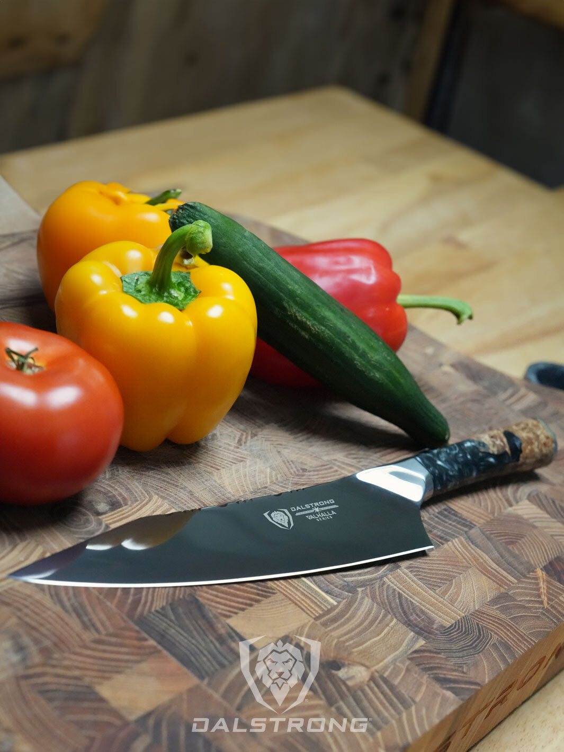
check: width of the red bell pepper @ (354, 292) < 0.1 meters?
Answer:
yes
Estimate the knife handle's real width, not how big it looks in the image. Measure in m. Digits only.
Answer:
0.025
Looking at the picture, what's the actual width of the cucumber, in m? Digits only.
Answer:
0.044
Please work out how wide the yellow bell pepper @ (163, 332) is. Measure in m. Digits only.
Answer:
0.086
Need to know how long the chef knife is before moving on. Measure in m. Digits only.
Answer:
0.286
